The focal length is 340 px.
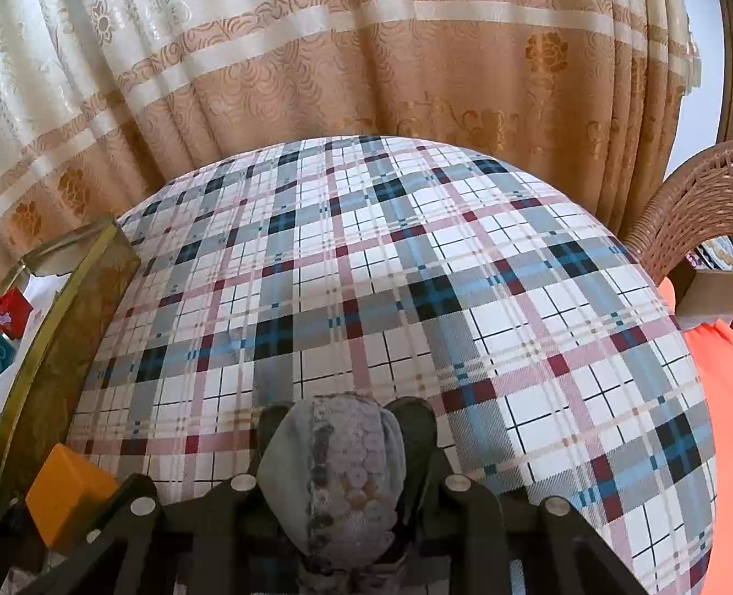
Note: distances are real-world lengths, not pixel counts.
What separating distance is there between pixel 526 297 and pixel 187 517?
0.158m

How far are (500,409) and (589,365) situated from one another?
0.146 ft

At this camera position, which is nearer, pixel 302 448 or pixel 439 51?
pixel 302 448

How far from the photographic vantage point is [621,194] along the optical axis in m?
0.462

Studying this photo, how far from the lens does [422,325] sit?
0.499ft

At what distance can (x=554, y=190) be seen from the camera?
204 millimetres

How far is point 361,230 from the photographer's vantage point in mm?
213

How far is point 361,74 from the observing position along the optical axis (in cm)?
37.4

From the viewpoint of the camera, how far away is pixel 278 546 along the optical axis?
0.201 ft

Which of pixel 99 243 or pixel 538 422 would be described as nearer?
pixel 538 422

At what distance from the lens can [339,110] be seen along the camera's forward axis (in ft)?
1.153

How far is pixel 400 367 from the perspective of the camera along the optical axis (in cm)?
14.0

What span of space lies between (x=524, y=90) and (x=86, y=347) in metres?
0.635

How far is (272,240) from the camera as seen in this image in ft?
0.746

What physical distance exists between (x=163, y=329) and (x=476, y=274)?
0.619 ft

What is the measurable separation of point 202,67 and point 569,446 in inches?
18.25

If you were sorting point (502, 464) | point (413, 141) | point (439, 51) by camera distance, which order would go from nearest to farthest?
point (502, 464) → point (413, 141) → point (439, 51)

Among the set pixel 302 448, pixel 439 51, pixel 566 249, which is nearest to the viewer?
pixel 302 448

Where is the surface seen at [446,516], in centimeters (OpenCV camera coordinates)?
(2.0, 5.2, 6.8)

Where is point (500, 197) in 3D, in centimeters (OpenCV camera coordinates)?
(8.8, -6.7, 20.4)

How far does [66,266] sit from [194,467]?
0.982 feet

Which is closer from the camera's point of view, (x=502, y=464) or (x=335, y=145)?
(x=502, y=464)

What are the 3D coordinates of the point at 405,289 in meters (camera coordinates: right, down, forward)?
(0.020, -0.004, 0.170)
